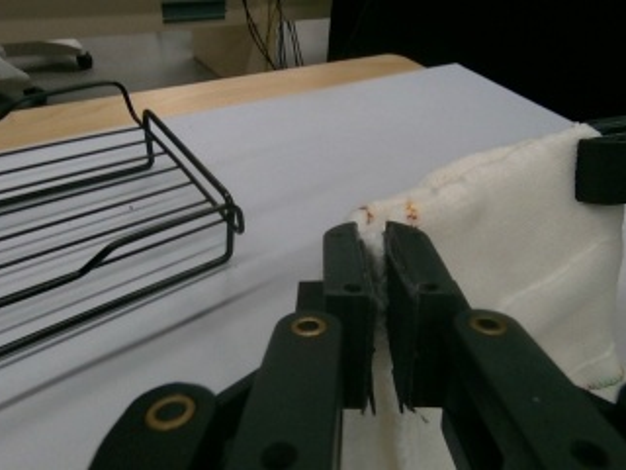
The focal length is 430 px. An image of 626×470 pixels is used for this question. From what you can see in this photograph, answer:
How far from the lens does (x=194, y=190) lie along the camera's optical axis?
0.291 meters

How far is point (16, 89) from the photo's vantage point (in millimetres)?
1446

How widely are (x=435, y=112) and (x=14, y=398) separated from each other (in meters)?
0.410

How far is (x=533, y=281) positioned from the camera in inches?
5.78

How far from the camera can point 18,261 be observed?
228 mm

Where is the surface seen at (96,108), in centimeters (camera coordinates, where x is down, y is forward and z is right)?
(-11.2, 38.3, -19.2)

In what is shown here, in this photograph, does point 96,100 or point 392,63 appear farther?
point 392,63

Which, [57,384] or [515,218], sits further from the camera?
[57,384]

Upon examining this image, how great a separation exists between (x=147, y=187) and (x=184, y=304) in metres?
0.106

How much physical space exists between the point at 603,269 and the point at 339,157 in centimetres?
22.6

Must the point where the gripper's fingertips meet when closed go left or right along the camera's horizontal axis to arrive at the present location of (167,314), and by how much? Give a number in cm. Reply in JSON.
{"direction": "left", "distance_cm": 8.6}

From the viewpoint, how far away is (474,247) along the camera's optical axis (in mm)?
129

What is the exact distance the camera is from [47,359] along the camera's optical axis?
0.190 meters

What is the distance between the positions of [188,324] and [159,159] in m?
0.149

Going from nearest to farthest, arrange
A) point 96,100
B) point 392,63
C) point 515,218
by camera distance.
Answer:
1. point 515,218
2. point 96,100
3. point 392,63

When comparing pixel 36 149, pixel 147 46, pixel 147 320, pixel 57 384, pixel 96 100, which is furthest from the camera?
pixel 147 46

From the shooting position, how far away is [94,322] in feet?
0.677

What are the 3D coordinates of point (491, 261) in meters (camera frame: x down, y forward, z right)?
(0.009, 0.135, 0.058)

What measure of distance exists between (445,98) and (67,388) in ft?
1.439

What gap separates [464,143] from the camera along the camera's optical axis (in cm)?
39.2

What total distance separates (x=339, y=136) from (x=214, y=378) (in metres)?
0.247

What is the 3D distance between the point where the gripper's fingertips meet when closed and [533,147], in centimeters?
7.7

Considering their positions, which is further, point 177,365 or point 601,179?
point 177,365

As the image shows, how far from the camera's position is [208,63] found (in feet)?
6.381

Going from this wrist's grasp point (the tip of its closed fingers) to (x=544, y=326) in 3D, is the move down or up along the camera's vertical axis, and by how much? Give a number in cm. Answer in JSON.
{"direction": "down", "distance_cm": 2.5}

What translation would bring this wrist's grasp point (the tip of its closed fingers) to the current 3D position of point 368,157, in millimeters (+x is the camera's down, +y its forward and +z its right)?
(-72, 241, 33)

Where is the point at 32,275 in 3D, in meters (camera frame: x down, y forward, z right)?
(0.021, 0.223, -0.145)
